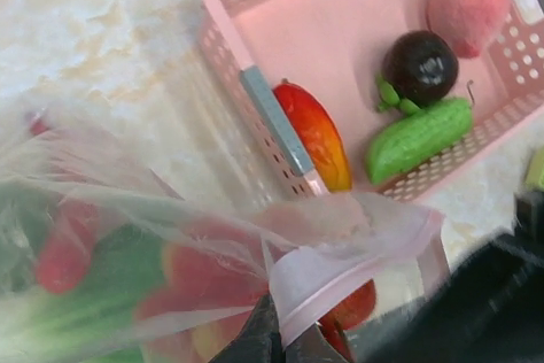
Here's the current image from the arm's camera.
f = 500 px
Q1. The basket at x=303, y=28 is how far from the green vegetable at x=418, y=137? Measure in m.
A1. 0.138 m

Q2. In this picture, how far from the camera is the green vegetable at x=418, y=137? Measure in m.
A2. 0.420 m

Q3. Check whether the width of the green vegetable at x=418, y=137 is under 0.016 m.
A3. Nope

